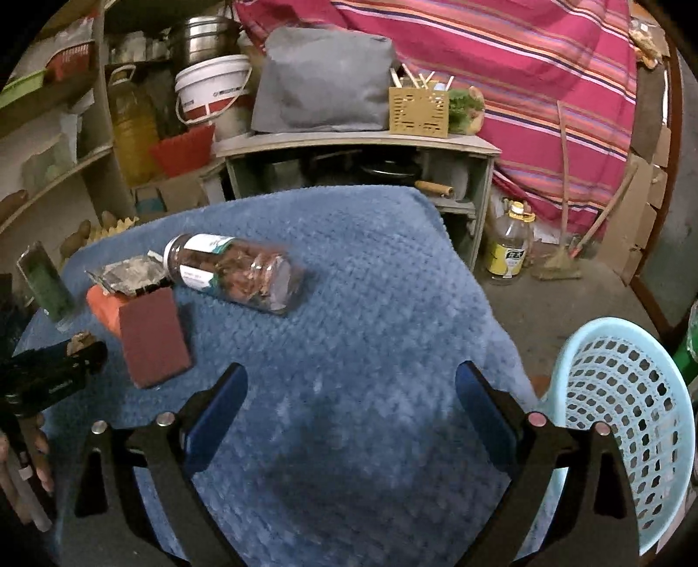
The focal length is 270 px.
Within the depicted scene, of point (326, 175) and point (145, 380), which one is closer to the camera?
point (145, 380)

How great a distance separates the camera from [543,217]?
39.56 inches

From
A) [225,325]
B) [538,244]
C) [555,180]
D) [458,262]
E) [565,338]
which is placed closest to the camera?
[225,325]

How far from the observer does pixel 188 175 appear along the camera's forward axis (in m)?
0.615

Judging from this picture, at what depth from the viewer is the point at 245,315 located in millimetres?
221

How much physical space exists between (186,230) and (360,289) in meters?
0.283

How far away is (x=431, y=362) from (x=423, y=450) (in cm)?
6.3

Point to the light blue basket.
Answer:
[628,415]

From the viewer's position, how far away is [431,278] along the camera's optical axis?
9.41 inches

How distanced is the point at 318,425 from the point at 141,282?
228mm

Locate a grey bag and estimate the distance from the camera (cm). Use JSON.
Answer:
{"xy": [323, 83], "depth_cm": 57.5}

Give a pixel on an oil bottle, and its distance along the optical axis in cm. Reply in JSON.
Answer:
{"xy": [508, 246], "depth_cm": 87.7}

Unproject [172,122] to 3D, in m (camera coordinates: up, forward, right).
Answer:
(0.653, 0.745, -0.706)

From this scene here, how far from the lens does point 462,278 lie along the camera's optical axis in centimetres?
24.4

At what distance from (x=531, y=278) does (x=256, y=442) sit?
1201 millimetres

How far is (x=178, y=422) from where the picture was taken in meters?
0.063

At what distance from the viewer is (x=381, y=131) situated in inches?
25.48

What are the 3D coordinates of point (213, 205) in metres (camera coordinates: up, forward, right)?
(0.133, 0.387, -0.223)

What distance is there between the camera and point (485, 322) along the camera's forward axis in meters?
0.196

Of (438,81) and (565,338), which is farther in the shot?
(565,338)
